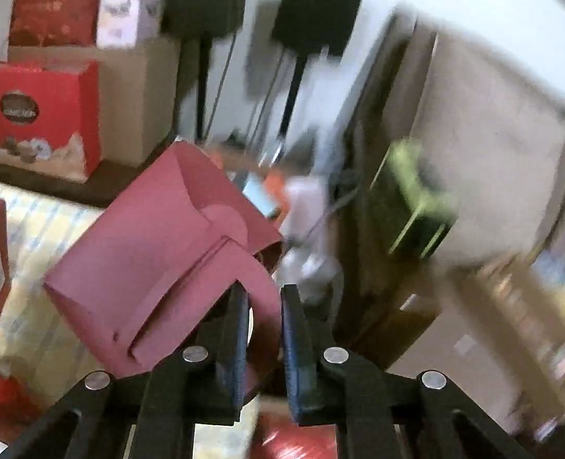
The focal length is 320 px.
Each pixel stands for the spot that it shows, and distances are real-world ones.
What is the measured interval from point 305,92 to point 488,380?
0.898 meters

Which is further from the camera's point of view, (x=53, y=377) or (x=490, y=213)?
(x=490, y=213)

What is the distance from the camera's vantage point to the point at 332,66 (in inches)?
33.84

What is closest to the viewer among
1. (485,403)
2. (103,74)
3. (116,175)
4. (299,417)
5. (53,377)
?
(299,417)

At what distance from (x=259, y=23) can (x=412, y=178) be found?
2.300 ft

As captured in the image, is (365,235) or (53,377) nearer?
(53,377)

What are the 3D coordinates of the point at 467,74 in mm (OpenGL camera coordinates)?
(433, 346, -585)

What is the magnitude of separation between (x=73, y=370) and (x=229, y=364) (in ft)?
0.577

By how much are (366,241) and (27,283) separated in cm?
39.3

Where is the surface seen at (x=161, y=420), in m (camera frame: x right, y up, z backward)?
(-0.023, -0.039, -0.053)

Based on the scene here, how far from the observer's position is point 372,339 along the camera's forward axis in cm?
36.3

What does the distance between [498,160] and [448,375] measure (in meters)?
0.499

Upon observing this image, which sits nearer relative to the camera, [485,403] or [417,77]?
[485,403]

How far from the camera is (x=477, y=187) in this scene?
0.633m

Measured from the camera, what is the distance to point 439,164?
62.7 centimetres

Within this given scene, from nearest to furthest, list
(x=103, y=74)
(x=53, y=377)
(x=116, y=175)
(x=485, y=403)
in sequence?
(x=53, y=377) → (x=485, y=403) → (x=103, y=74) → (x=116, y=175)

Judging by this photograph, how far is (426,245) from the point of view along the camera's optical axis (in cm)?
36.6

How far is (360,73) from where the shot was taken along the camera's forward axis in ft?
2.820

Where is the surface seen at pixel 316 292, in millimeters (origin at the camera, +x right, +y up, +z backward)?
(53, -96, -483)

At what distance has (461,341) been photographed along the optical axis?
1.680 feet

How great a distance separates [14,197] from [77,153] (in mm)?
306

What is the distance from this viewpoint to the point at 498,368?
0.476 meters

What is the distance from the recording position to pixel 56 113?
1.505ft
